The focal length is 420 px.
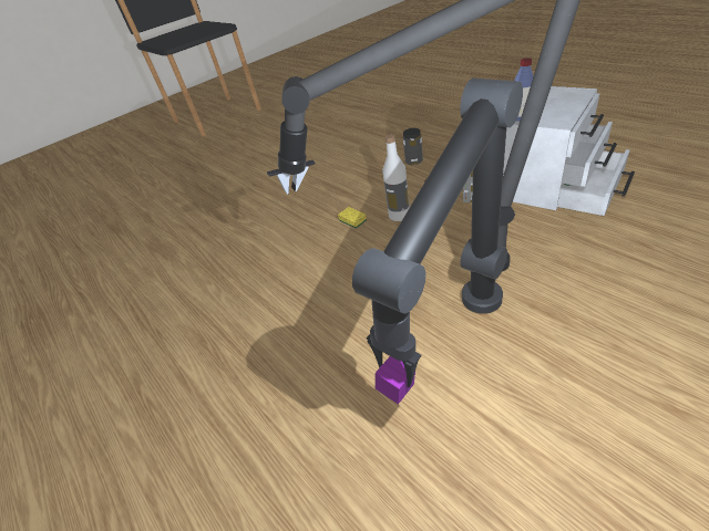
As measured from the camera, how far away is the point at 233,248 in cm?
152.9

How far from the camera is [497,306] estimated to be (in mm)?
1111

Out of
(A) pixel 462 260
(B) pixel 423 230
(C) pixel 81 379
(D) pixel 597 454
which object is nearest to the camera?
(B) pixel 423 230

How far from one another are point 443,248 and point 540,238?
0.958 feet

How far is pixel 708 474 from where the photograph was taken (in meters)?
0.763

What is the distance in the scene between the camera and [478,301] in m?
1.107

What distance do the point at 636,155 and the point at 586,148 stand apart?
0.253m

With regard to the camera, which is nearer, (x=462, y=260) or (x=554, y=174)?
(x=462, y=260)

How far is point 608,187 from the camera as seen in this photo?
4.215 feet

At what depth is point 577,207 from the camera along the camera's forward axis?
1.346 m

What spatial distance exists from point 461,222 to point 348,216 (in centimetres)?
39.2

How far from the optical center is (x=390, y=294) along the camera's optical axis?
62.8cm

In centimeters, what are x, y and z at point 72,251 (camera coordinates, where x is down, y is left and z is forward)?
(-5.6, 113.5, 169.8)

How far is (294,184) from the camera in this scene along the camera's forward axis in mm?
1016

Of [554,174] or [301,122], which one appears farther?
[554,174]

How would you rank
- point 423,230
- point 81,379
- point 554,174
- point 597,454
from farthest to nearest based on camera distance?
1. point 554,174
2. point 81,379
3. point 597,454
4. point 423,230

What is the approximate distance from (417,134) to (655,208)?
845 mm

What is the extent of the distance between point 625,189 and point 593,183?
0.136 metres

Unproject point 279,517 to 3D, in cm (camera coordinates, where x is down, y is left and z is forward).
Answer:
(49.6, 14.7, 83.0)

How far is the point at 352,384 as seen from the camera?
102.5cm

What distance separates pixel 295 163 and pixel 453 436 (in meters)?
0.679

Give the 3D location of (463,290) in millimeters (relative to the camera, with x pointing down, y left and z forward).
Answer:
(68, -296, 1144)
